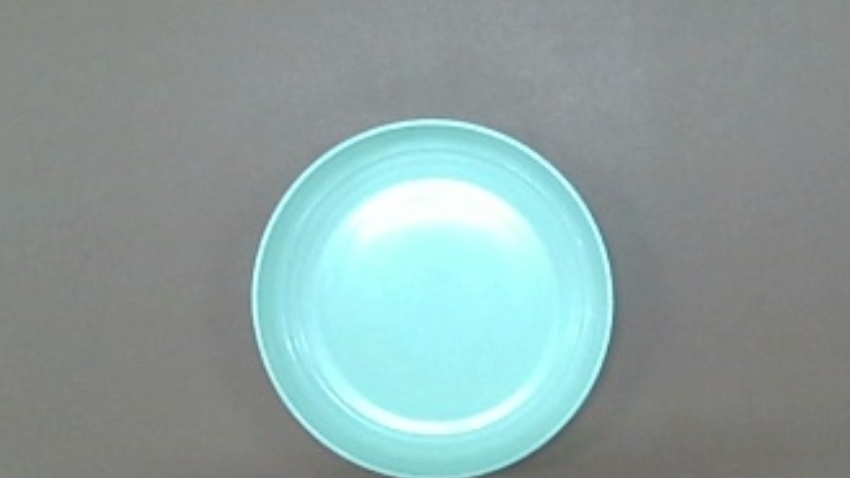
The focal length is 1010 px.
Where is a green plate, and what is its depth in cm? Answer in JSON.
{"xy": [432, 290], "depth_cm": 56.6}
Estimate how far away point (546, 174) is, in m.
0.54
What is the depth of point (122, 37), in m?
0.56
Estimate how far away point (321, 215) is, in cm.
55.7
